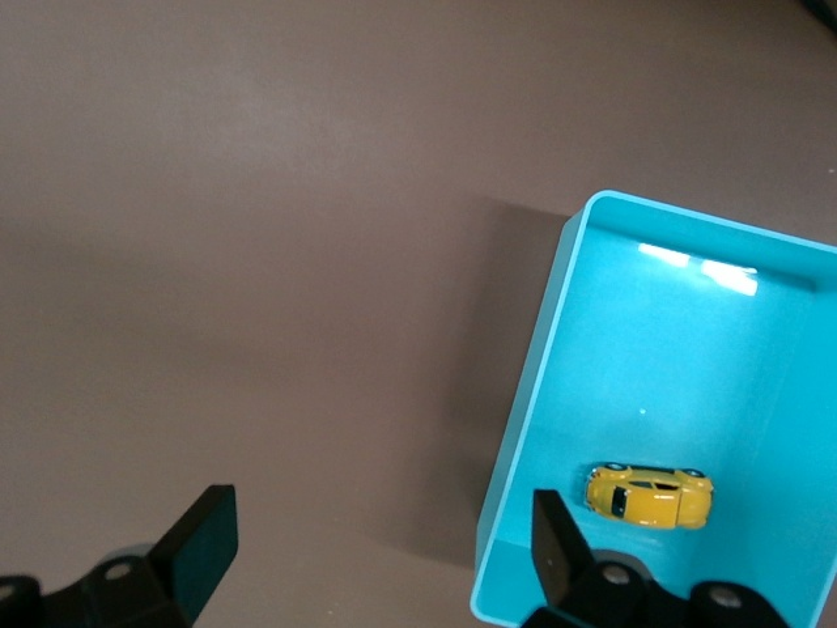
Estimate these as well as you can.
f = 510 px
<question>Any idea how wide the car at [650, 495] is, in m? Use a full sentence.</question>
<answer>The estimated width of the car at [650, 495] is 0.05 m.</answer>
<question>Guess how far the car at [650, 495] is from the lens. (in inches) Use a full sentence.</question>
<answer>The distance from the camera to the car at [650, 495] is 16 in.</answer>
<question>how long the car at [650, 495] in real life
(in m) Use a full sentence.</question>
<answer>The maximum extent of the car at [650, 495] is roughly 0.10 m.</answer>
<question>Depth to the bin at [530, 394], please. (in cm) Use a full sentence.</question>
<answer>The distance from the camera to the bin at [530, 394] is 35 cm.</answer>
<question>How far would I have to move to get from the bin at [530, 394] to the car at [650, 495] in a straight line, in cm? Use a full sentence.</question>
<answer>The distance of the bin at [530, 394] from the car at [650, 495] is about 16 cm.</answer>
